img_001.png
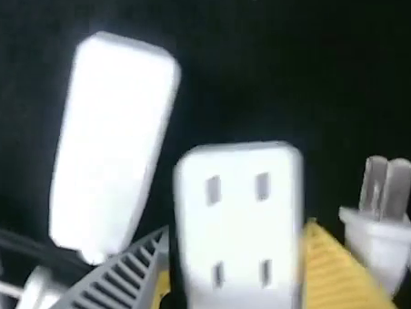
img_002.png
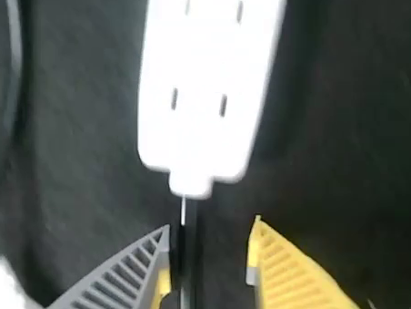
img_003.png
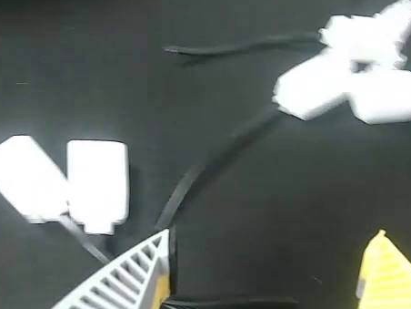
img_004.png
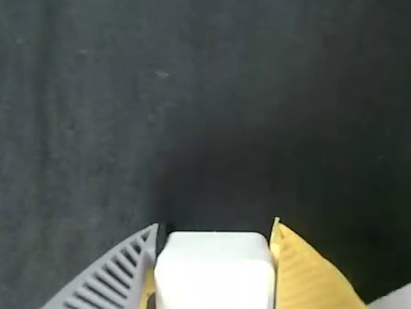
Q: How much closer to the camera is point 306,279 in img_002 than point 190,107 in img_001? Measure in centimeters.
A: 2.1 cm.
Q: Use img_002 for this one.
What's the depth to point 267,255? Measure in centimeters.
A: 10.3 cm.
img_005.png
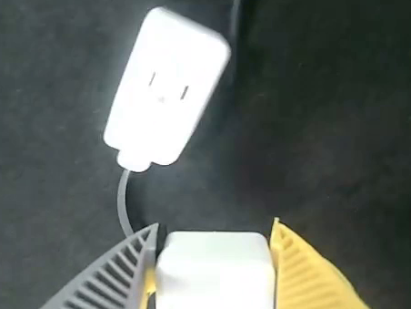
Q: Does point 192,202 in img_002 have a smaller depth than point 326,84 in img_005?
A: Yes.
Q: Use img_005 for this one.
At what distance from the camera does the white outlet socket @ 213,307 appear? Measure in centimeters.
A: 10.7 cm.
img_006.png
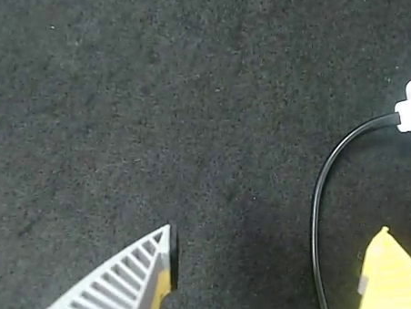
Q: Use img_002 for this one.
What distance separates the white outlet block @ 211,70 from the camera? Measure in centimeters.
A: 9.4 cm.
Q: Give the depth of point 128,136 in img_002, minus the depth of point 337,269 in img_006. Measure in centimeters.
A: -4.6 cm.
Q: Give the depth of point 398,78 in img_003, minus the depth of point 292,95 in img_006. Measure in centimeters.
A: 13.8 cm.
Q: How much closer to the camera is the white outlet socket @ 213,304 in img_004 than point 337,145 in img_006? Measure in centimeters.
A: 6.7 cm.
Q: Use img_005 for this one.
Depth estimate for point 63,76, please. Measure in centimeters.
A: 16.2 cm.
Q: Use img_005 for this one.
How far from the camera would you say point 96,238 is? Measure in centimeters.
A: 18.0 cm.
